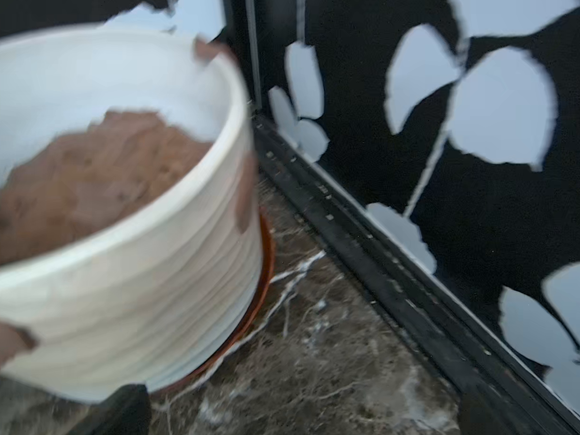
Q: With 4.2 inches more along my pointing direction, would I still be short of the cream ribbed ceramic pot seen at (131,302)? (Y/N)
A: N
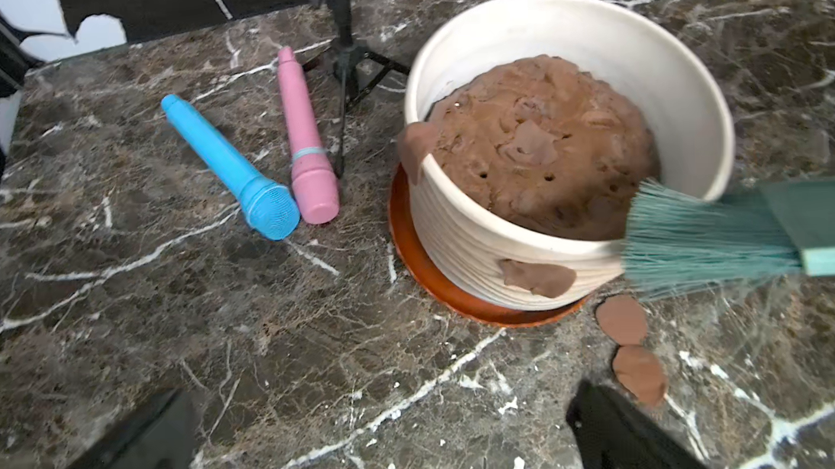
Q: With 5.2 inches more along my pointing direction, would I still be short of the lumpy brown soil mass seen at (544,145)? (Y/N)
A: Y
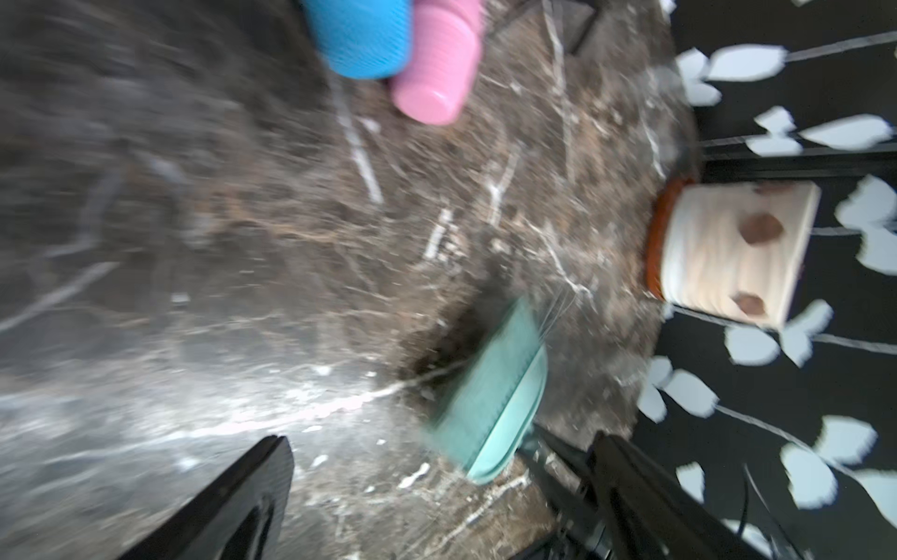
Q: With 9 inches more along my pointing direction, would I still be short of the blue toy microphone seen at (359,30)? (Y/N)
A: N
